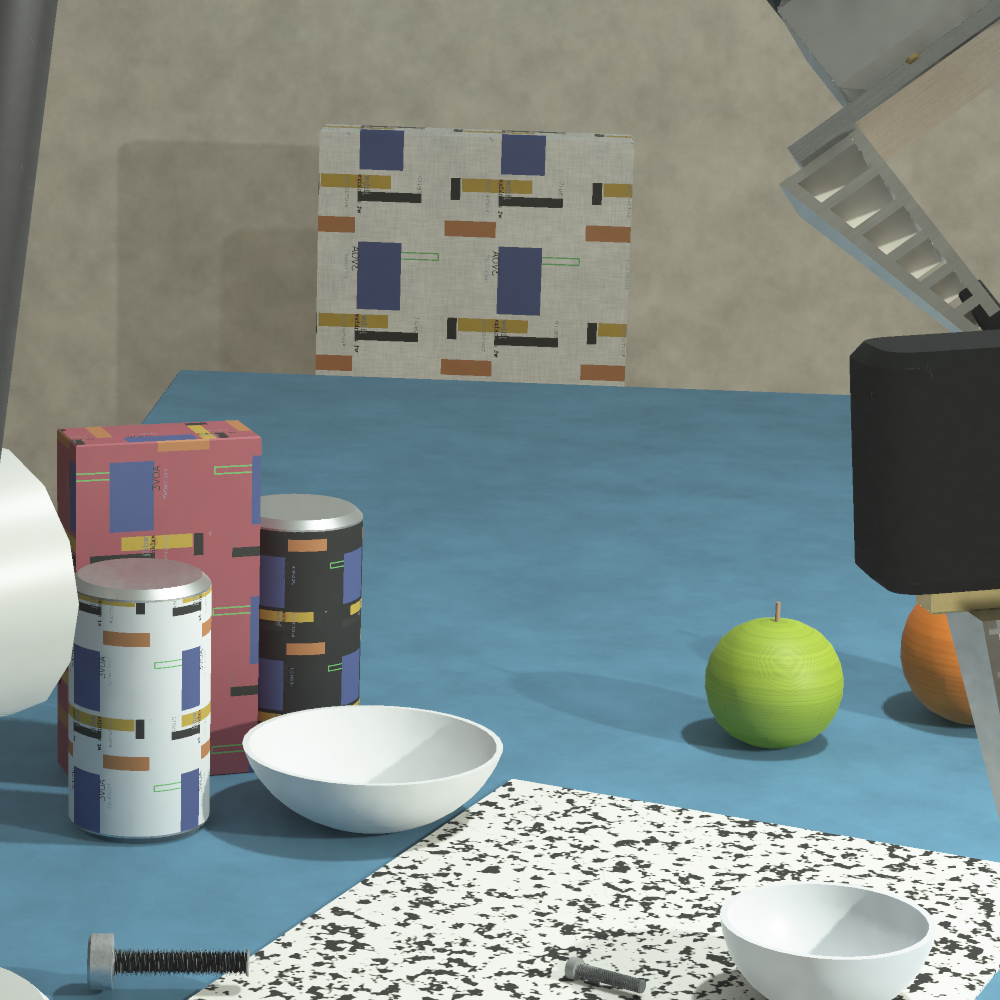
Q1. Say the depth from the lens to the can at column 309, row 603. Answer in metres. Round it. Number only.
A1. 1.6

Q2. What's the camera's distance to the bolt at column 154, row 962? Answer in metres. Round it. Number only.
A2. 1.3

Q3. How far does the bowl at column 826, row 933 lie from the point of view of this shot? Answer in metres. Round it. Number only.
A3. 1.3

